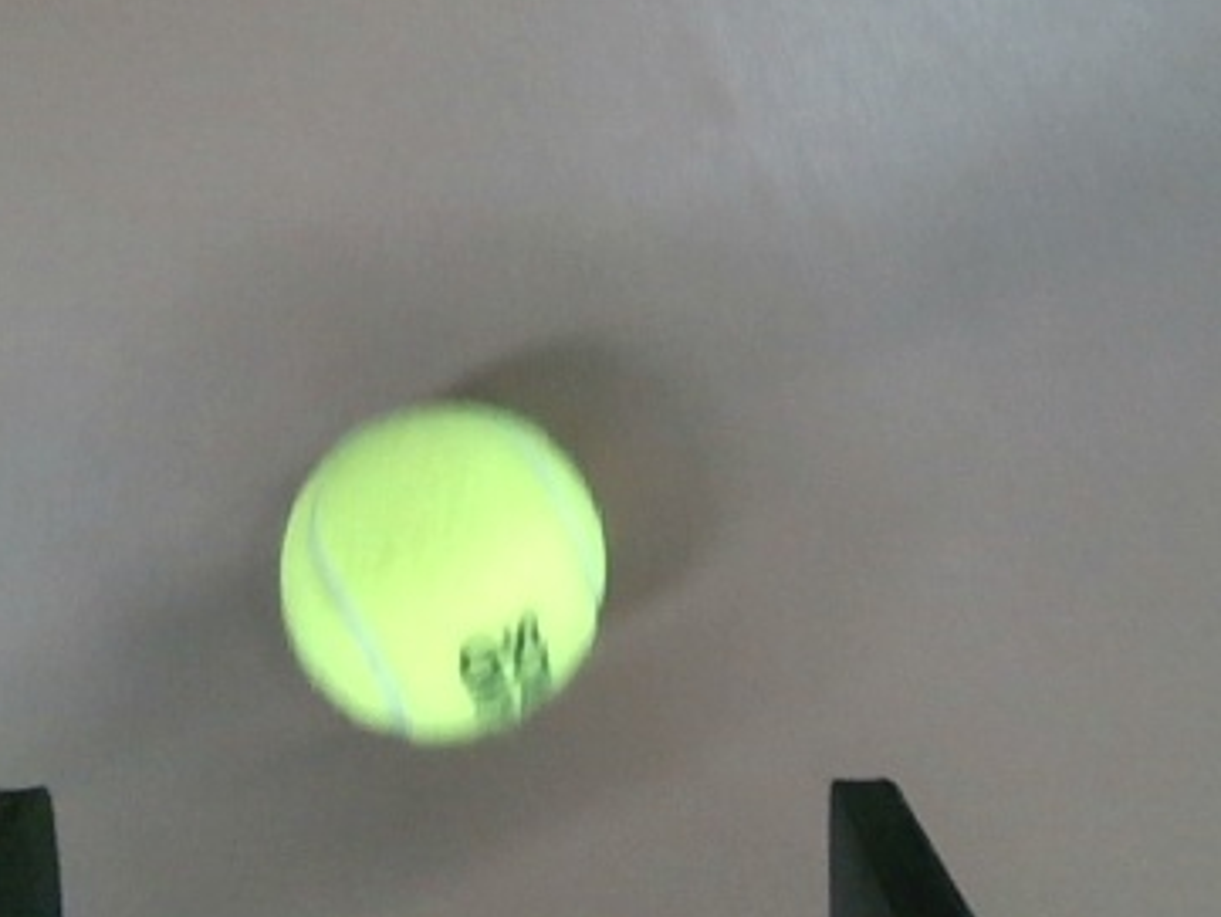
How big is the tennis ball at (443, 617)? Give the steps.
Real span ≈ 6.8 cm
Endpoints: (443, 404), (443, 742)
Span in the image = 742 − 404 = 338 px
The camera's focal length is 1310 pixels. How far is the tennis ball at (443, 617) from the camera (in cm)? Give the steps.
Distance from the camera = focal length × real span / span in the image = 1310 × 6.8 / 338 = 26.4 cm
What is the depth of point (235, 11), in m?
0.30
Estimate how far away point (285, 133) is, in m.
0.30
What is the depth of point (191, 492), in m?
0.32
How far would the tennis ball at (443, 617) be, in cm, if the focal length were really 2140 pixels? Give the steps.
Distance from the camera = focal length × real span / span in the image = 2140 × 6.8 / 338 = 43.1 cm
